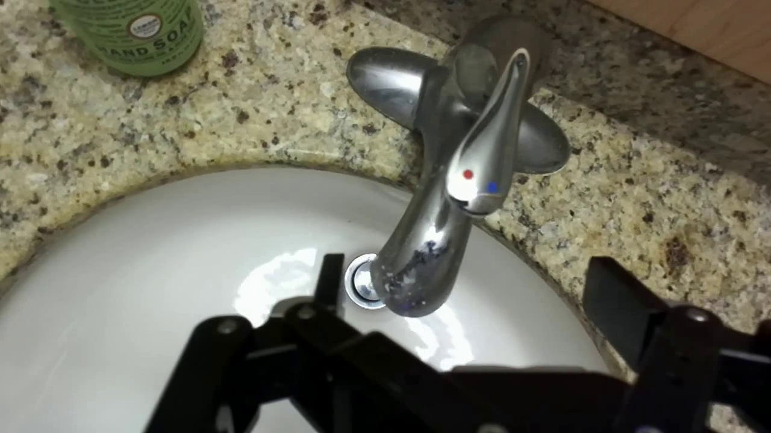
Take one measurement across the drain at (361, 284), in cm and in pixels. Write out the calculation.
Physical size ≈ 4.8 cm
Endpoints: (357, 257), (366, 308)
Size in the image = √((366 - 357)² + (308 - 257)²) = 52 px
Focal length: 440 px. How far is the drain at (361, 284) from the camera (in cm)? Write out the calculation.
Distance = focal length · physical size / size in the image = 440 · 4.8 / 52 = 40.6 cm
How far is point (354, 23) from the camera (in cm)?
29.3
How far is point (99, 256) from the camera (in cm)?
29.6
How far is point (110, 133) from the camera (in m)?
0.260
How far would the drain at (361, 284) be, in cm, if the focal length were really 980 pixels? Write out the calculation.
Distance = focal length · physical size / size in the image = 980 · 4.8 / 52 = 90.5 cm
